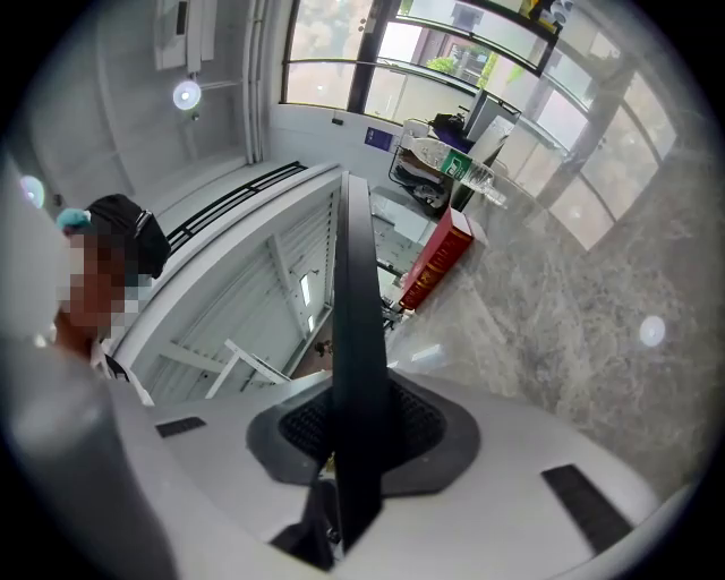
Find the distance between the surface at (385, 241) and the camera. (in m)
The depth is 3.36 meters.
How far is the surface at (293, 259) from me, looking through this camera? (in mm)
Looks like 3365 millimeters.
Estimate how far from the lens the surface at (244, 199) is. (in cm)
About 229 centimeters from the camera.
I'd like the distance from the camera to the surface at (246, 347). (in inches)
Looks like 116 inches.
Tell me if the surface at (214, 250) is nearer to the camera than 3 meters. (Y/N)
Y
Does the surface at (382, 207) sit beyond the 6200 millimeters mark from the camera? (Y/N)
N
